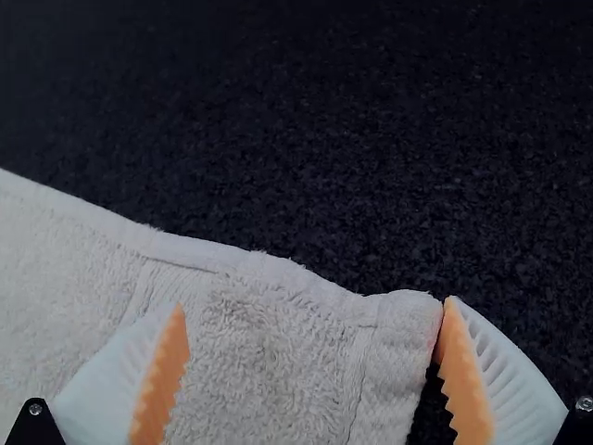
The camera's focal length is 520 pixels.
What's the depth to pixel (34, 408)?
6.3 centimetres
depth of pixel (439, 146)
13.9 centimetres
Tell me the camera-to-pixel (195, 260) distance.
14.0 centimetres
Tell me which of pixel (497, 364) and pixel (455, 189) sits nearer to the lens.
pixel (497, 364)
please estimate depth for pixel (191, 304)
13.3 centimetres
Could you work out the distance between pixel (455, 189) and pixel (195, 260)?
7.4 centimetres
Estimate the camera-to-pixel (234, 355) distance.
12.2 centimetres
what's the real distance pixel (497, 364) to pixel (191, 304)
8.5 centimetres
